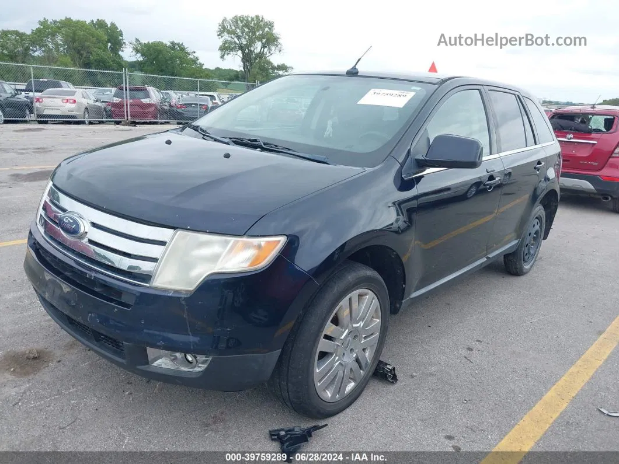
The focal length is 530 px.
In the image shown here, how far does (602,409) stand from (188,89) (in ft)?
81.5

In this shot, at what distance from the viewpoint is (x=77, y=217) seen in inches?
95.4

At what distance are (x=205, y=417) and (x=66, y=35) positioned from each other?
277 feet

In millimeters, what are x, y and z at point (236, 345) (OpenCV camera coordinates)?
(-308, 479, 2238)

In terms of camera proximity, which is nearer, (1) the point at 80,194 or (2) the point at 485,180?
(1) the point at 80,194

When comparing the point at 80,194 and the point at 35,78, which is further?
the point at 35,78

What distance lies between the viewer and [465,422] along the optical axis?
109 inches

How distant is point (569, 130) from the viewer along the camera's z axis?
8781 mm

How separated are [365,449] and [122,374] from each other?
1375 millimetres

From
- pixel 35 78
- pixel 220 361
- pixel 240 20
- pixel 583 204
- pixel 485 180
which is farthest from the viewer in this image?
pixel 240 20

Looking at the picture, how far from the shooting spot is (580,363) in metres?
3.52

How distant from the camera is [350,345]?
8.87ft

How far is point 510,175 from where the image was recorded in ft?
13.3

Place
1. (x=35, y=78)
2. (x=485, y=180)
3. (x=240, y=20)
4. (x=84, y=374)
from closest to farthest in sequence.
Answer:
(x=84, y=374)
(x=485, y=180)
(x=35, y=78)
(x=240, y=20)

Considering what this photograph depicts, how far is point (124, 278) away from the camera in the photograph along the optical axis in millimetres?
2242

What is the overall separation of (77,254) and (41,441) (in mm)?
848

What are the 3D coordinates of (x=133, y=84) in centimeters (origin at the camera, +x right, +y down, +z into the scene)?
(-713, -596, 2158)

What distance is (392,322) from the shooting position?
3.89 metres

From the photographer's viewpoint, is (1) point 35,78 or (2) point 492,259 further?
(1) point 35,78

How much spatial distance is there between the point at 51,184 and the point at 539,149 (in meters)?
3.95

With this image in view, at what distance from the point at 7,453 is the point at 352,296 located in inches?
65.7

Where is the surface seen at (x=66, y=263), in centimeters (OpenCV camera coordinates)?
(-110, 14, 242)

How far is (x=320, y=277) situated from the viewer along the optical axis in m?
2.38
